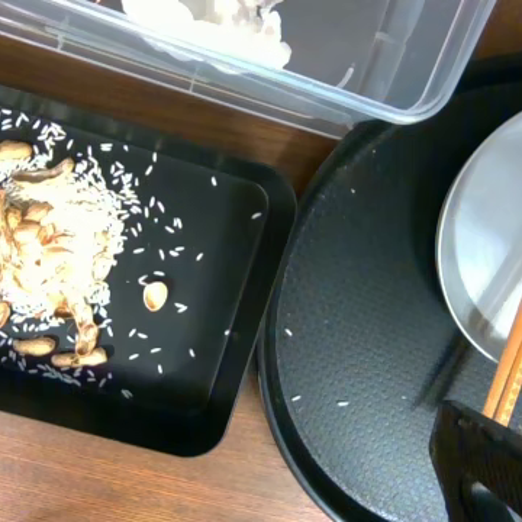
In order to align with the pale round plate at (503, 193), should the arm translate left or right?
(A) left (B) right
(B) right
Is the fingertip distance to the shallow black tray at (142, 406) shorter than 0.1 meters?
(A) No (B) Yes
(A) No
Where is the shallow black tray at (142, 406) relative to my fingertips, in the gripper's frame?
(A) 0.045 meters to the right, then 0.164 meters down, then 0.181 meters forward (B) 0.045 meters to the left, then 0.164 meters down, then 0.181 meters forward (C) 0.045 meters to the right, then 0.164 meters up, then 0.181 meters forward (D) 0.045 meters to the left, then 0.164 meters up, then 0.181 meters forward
(B) 0.045 meters to the left, then 0.164 meters down, then 0.181 meters forward
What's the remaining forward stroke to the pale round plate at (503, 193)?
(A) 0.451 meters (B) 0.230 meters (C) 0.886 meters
(B) 0.230 meters
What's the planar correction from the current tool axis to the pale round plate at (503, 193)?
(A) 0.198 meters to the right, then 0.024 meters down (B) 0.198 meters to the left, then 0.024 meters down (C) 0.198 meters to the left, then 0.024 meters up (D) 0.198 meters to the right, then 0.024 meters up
(A) 0.198 meters to the right, then 0.024 meters down
